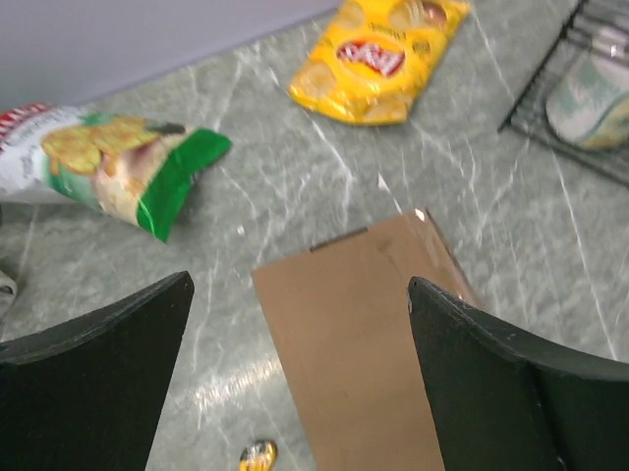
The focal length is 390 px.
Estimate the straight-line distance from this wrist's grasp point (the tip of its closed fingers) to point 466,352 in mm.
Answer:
72

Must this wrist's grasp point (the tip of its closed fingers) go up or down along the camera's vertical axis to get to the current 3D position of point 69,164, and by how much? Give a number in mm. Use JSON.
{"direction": "up", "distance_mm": 89}

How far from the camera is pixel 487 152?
0.470 metres

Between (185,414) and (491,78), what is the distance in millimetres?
552

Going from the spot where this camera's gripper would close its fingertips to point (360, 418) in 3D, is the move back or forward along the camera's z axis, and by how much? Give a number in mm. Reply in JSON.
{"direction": "forward", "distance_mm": 167}

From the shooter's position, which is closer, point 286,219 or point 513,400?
point 513,400

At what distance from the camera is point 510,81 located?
50.6 cm

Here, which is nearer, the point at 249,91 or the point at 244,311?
the point at 244,311

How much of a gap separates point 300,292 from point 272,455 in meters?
0.157

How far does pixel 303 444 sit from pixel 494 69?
51.9 centimetres

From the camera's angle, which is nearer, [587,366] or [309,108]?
[587,366]

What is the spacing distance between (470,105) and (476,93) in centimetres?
2.1

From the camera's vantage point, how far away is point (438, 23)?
20.25 inches

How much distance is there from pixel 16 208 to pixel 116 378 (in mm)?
505

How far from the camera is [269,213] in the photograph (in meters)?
0.456

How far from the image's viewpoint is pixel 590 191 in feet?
1.459

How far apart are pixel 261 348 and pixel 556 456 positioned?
14.21 inches

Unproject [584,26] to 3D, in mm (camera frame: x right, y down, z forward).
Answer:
(381, -298, 535)

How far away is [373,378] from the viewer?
32.7 centimetres

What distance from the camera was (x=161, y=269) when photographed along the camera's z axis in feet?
1.438

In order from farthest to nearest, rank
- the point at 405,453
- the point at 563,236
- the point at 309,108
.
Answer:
the point at 309,108 > the point at 563,236 > the point at 405,453

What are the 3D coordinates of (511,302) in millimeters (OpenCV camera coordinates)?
(210, 69, 405)

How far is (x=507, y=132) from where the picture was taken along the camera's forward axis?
478 millimetres

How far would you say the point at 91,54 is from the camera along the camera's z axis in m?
0.478

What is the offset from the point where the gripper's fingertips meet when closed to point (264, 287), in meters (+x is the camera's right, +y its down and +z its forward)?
(-0.039, 0.029, 0.211)

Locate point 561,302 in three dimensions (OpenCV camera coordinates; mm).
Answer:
(262, 68, 402)

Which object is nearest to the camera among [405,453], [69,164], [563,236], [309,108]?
[405,453]
